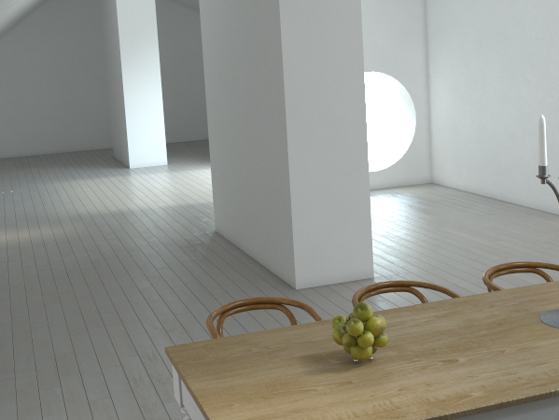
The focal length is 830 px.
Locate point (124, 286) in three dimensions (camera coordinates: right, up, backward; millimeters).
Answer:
(-1352, -660, -7276)

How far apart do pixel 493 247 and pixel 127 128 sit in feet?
29.1

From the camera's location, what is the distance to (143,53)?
14934 millimetres

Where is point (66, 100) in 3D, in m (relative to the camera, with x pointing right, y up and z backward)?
(-4.82, 2.48, -18.57)

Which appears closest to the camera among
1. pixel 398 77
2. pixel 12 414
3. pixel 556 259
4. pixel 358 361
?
pixel 358 361

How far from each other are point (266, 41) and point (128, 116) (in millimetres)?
8616

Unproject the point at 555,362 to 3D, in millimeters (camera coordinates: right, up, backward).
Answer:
(965, -531, -2941)

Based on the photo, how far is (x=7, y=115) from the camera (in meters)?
18.2

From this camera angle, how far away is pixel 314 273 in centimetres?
689

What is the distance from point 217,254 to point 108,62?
934cm

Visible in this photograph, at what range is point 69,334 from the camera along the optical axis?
6.09 meters

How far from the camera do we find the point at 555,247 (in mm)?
7690

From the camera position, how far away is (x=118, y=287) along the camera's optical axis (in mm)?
7226

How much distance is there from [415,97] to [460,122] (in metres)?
0.90

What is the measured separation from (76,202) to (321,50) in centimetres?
629

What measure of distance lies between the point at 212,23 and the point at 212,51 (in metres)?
0.30

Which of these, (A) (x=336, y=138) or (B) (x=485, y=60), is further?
(B) (x=485, y=60)

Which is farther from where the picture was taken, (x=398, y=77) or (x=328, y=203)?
(x=398, y=77)

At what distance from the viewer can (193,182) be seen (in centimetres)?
1304

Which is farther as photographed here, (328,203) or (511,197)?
(511,197)

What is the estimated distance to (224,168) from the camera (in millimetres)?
8634

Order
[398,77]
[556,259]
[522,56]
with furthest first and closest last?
[398,77]
[522,56]
[556,259]

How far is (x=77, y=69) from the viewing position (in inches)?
730
